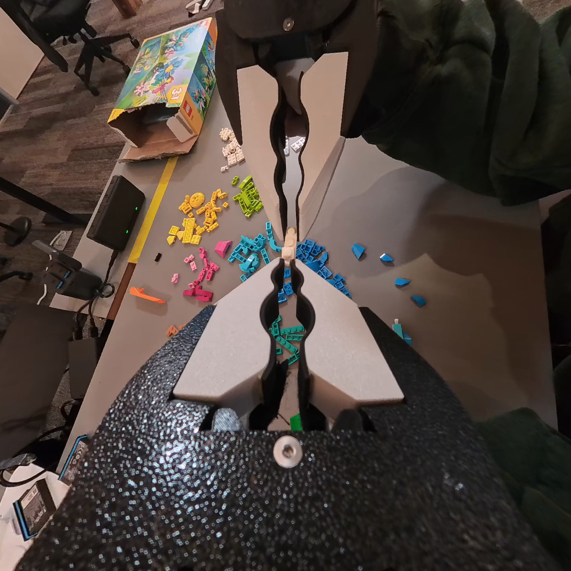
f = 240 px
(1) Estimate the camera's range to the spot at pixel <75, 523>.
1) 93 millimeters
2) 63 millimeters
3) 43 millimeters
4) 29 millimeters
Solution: 3
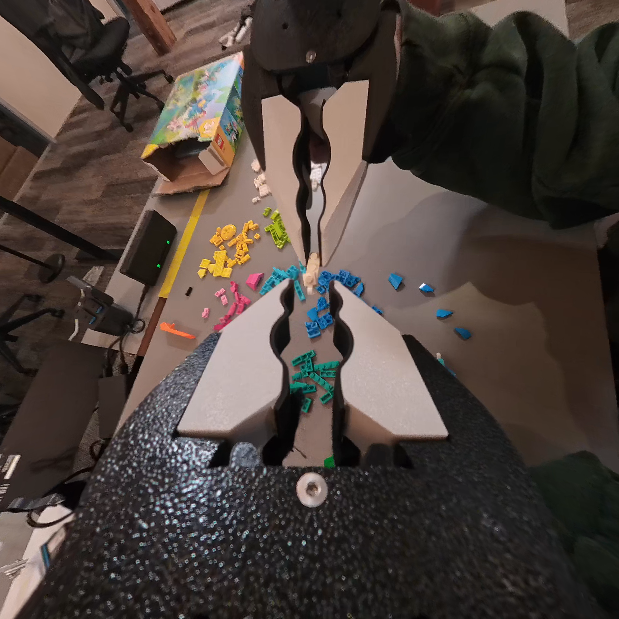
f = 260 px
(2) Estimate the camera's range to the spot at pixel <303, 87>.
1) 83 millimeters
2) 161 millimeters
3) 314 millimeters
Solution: 2
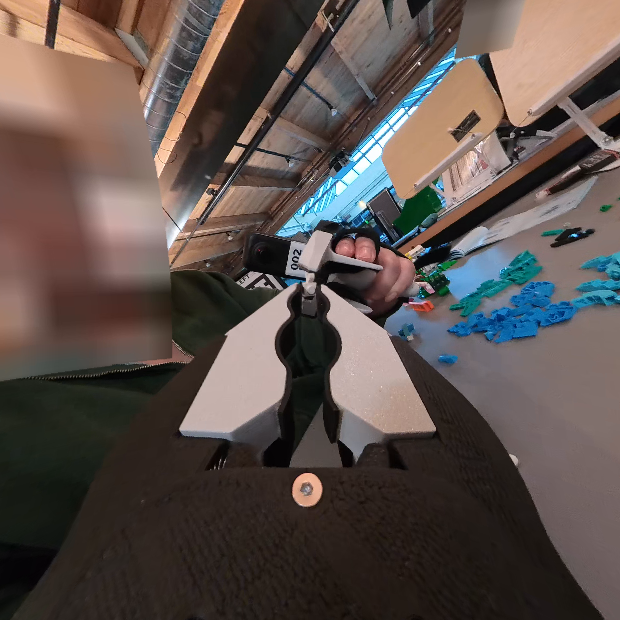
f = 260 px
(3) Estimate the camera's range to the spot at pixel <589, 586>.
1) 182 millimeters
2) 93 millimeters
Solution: 2
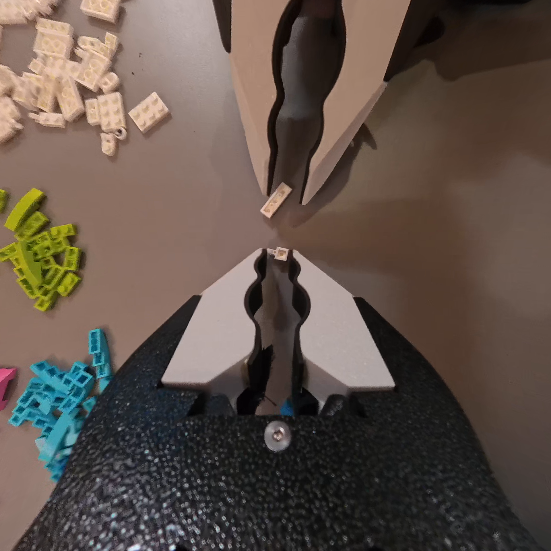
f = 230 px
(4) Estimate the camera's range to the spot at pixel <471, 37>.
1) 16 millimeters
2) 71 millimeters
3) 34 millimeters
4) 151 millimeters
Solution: 4
